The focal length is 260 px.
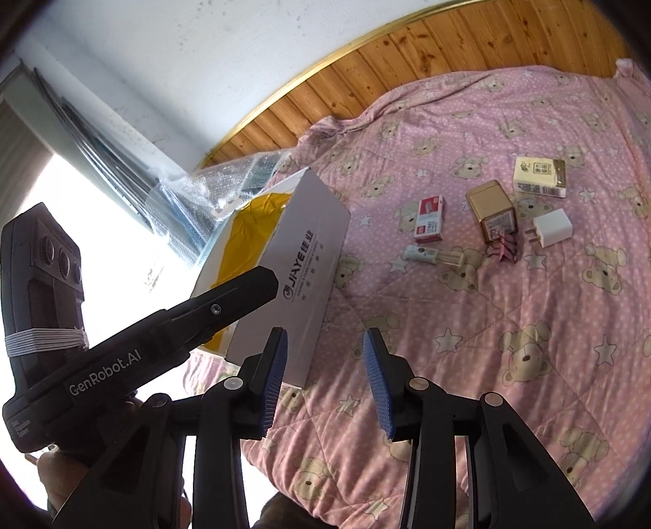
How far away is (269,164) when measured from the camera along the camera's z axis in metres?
0.805

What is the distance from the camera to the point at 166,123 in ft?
2.756

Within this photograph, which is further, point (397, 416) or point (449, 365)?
point (449, 365)

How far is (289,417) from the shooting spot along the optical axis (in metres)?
0.282

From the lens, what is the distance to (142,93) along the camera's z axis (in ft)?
2.336

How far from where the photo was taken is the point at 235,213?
0.507m

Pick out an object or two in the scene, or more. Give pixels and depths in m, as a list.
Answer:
- box (301, 259): 0.335 m

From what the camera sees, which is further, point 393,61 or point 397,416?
point 393,61

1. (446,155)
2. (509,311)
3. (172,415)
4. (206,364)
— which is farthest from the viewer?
(206,364)

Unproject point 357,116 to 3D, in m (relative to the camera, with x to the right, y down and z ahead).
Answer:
(0.091, -0.419, 0.637)

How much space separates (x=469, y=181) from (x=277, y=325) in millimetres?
325

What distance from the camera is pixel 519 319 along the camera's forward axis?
186 millimetres

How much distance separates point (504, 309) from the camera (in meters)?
0.202

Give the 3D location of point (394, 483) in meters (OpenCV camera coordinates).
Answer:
(0.064, 0.200, 0.165)

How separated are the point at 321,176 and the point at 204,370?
51.3 centimetres

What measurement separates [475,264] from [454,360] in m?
0.107

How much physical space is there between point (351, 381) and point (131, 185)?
126.6 centimetres

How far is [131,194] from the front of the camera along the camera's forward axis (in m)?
0.915
